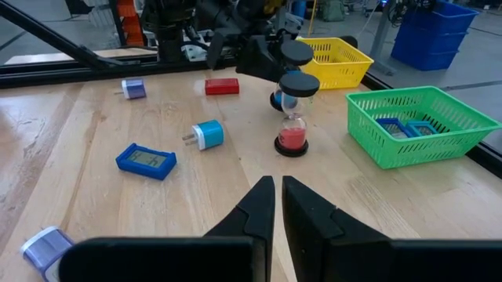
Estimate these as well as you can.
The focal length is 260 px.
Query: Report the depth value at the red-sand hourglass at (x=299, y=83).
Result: Approximately 28.9 centimetres.
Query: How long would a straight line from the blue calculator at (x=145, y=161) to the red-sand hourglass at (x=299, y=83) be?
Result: Approximately 20.3 centimetres.
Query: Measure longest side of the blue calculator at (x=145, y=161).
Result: Approximately 6.5 centimetres.
